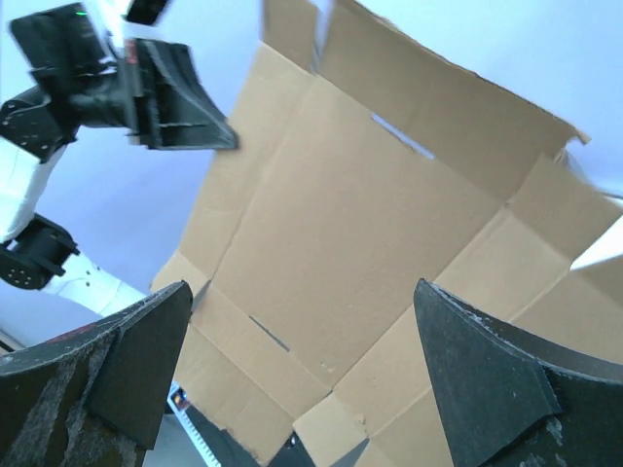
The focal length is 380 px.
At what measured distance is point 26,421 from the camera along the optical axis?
0.062 meters

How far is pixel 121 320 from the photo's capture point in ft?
0.327

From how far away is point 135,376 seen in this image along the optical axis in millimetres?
101

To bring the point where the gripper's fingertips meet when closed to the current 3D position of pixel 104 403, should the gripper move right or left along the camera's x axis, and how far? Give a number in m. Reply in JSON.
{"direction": "left", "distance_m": 0.043}

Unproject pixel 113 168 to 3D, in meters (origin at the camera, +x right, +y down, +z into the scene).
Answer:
(-0.439, -0.151, 0.839)

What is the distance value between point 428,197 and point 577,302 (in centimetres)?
12.4

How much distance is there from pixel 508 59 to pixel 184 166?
0.749 m

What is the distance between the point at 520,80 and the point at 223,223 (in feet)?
2.253

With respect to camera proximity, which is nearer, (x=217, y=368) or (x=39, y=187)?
(x=217, y=368)

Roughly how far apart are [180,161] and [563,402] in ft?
3.167

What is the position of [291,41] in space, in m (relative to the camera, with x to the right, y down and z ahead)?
(-0.017, -0.164, 0.318)

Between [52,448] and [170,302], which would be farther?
[170,302]

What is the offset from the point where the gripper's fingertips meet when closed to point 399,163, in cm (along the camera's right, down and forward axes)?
(7.4, -7.9, 15.7)

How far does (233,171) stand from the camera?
375mm

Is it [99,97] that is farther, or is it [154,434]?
[99,97]

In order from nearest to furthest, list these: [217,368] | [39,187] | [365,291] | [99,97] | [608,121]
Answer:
1. [365,291]
2. [99,97]
3. [217,368]
4. [39,187]
5. [608,121]

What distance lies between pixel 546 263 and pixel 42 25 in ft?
1.543

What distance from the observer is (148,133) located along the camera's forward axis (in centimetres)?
37.2

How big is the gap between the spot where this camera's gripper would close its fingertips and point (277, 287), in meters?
0.239

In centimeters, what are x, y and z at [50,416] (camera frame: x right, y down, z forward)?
(-4.7, 3.2, 6.8)

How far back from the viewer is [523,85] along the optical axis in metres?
0.750

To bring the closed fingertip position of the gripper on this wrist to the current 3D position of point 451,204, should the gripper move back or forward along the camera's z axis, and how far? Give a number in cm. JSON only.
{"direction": "forward", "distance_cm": 14.5}

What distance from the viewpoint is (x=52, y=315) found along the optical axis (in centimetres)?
84.1

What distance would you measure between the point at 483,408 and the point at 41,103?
1.569ft

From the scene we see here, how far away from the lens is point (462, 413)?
10.4cm

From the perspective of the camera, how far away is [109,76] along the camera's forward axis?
37.1 cm

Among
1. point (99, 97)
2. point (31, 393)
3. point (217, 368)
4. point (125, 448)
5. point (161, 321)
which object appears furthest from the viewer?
point (217, 368)
